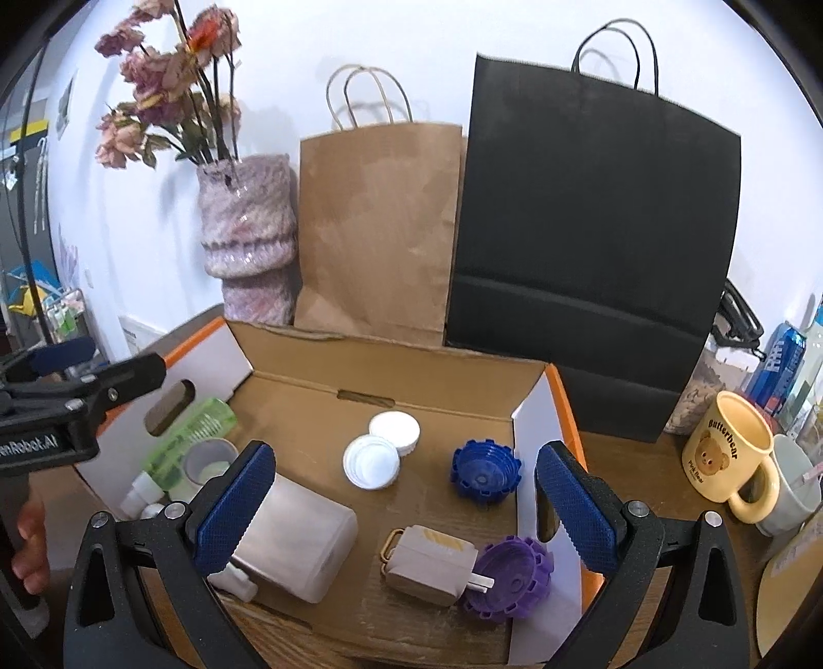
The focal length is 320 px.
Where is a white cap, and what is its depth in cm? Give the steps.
Location: (370, 458)
Endpoints: (343, 462), (399, 462)
Apparent span = 399 - 343 = 56 px
True span ≈ 4.1 cm
Depth = focal length * true span / apparent span = 320 * 4.1 / 56 = 23.4 cm
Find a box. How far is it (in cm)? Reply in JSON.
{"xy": [312, 391], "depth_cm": 30.5}
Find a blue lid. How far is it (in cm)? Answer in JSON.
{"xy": [484, 468], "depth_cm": 21.2}
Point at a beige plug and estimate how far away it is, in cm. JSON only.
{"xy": [430, 565], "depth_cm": 13.1}
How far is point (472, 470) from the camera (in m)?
0.211
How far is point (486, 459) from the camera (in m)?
0.218
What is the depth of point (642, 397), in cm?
23.7
